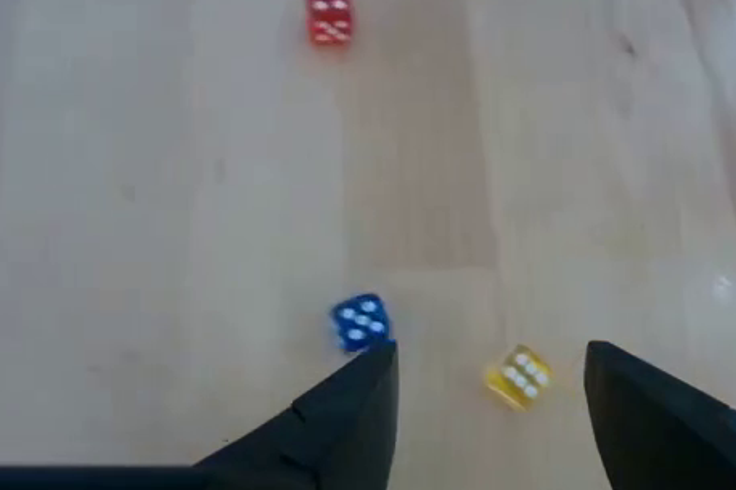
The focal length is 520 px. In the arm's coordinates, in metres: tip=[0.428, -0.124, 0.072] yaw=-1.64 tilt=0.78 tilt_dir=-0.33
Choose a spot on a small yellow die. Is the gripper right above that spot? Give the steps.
Small yellow die: at (518, 375)
Where the gripper would land: (430, 403)
Offset right in the image ~ 0.024 m
Offset up in the image ~ 0.007 m
Image right, in the arm's axes = (cos(yaw), sin(yaw)) = (cos(-1.64), sin(-1.64)) = (-0.069, -0.998)
Image up, in the arm's axes = (-sin(yaw), cos(yaw)) = (0.998, -0.069)
Move = offset right * image right + offset up * image up = 0.024 * (-0.069, -0.998) + 0.007 * (0.998, -0.069) = (0.005, -0.024) m
Target = tip + move = (0.428, -0.124) + (0.005, -0.024) = (0.433, -0.148) m
Length of the move = sqrt(0.005**2 + (-0.024)**2) = 0.025 m
Lined up (within 0.02 m)? 0.025 >= 0.02, so no
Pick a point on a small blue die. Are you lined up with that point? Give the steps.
Small blue die: at (357, 320)
Where the gripper would land: (430, 403)
Offset right in the image ~ -0.024 m
Offset up in the image ~ 0.019 m
Image right, in the arm's axes = (cos(yaw), sin(yaw)) = (cos(-1.64), sin(-1.64)) = (-0.069, -0.998)
Image up, in the arm's axes = (-sin(yaw), cos(yaw)) = (0.998, -0.069)
Move = offset right * image right + offset up * image up = -0.024 * (-0.069, -0.998) + 0.019 * (0.998, -0.069) = (0.021, 0.023) m
Target = tip + move = (0.428, -0.124) + (0.021, 0.023) = (0.449, -0.101) m
Length of the move = sqrt(0.021**2 + 0.023**2) = 0.031 m
Lined up (within 0.02 m)? 0.031 >= 0.02, so no
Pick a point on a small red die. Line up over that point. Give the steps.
Small red die: at (330, 13)
Where the gripper would land: (430, 403)
Offset right in the image ~ -0.041 m
Offset up in the image ~ 0.129 m
Image right, in the arm's axes = (cos(yaw), sin(yaw)) = (cos(-1.64), sin(-1.64)) = (-0.069, -0.998)
Image up, in the arm's axes = (-sin(yaw), cos(yaw)) = (0.998, -0.069)
Move = offset right * image right + offset up * image up = -0.041 * (-0.069, -0.998) + 0.129 * (0.998, -0.069) = (0.132, 0.032) m
Target = tip + move = (0.428, -0.124) + (0.132, 0.032) = (0.560, -0.092) m
Length of the move = sqrt(0.132**2 + 0.032**2) = 0.136 m
Already lined up (within 0.02 m)? 0.136 >= 0.02, so no
